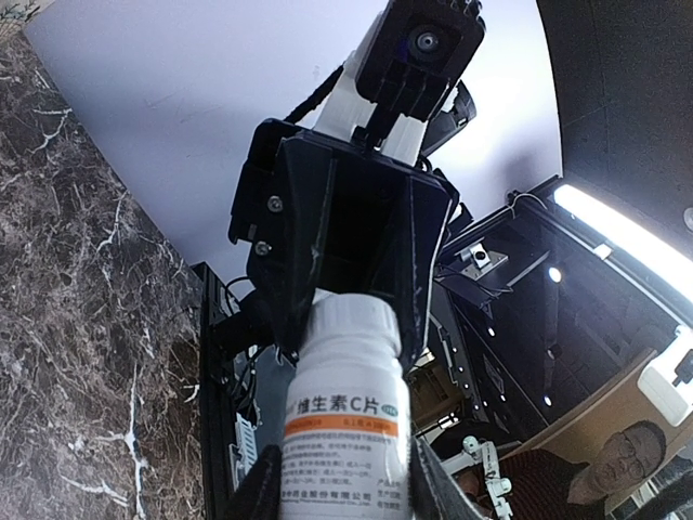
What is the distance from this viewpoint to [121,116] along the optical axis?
558 mm

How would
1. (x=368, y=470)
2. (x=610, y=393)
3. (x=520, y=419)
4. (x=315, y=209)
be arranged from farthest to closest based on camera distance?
(x=520, y=419) → (x=610, y=393) → (x=315, y=209) → (x=368, y=470)

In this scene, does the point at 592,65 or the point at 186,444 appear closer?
the point at 186,444

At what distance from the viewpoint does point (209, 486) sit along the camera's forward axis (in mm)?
358

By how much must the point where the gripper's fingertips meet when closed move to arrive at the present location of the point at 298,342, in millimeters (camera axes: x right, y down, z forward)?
(-13, -32, 8)

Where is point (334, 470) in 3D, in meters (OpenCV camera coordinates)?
(-0.001, 0.043, 0.069)

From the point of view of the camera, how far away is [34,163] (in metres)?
0.331

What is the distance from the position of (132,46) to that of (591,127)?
336.1 cm

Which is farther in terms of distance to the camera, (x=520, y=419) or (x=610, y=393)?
(x=520, y=419)

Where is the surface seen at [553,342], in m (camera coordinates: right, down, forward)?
(2.678, 1.004, 4.000)

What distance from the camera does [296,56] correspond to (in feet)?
1.967

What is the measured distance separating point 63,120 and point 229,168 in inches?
12.79

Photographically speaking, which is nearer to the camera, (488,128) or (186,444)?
(186,444)

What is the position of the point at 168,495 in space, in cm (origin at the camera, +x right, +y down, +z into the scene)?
(-16.8, 23.1, 29.1)

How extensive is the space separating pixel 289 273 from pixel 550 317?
177.85 inches

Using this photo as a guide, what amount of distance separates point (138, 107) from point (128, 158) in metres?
0.098

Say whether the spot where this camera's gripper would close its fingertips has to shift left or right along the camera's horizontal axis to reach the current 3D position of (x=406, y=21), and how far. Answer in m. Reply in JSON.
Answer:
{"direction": "right", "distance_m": 0.021}

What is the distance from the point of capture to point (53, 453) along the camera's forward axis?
201 mm

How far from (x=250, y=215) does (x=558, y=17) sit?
3.273 meters

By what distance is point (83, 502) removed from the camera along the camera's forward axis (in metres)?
0.198

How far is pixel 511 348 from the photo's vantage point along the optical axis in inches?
194.25

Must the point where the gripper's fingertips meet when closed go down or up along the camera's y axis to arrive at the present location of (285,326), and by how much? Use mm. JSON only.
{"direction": "up", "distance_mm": 36}

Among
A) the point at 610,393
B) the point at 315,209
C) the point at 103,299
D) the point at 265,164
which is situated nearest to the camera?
the point at 315,209

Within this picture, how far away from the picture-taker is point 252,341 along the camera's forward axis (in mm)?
576

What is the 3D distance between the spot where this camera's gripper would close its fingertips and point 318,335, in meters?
0.036

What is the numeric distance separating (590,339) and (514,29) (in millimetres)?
3913

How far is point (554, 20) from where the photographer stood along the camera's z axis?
2177mm
